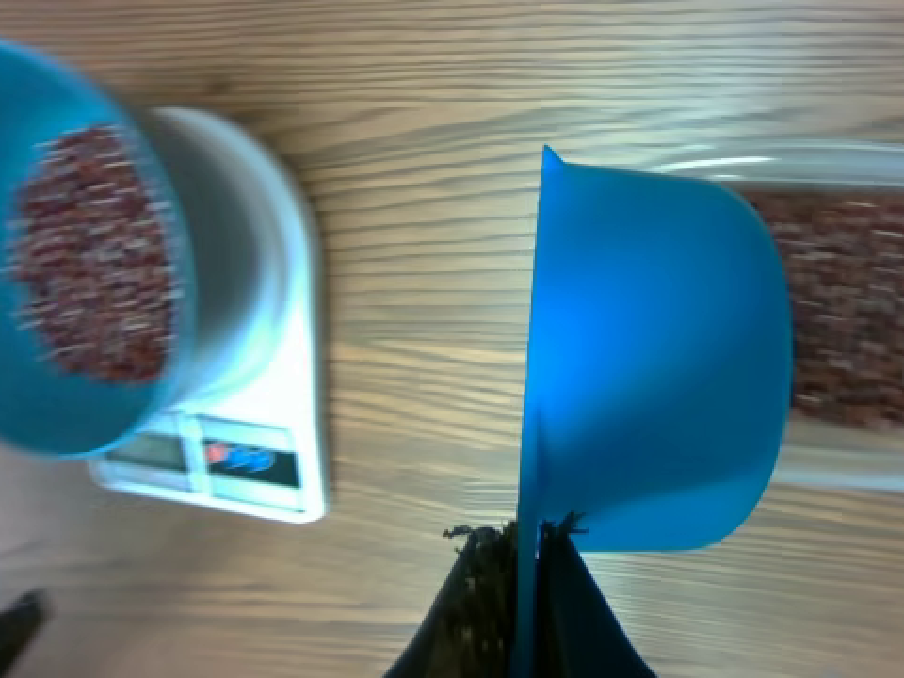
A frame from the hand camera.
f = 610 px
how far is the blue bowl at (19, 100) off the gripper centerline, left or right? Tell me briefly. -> 9.0 in to the left, approximately.
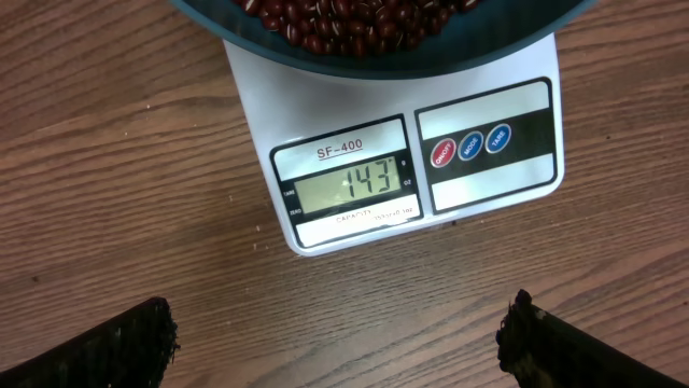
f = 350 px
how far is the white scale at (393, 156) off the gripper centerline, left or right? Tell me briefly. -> 1.0 in to the right, approximately.
